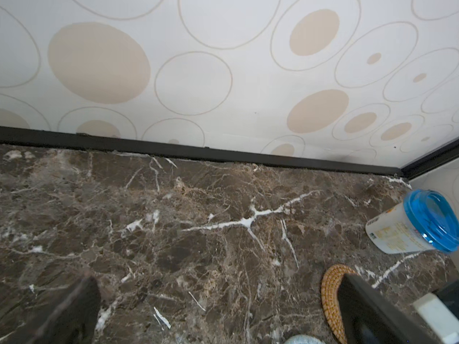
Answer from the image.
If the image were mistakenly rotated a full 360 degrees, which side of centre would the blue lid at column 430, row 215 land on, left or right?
right
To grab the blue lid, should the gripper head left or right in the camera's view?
right
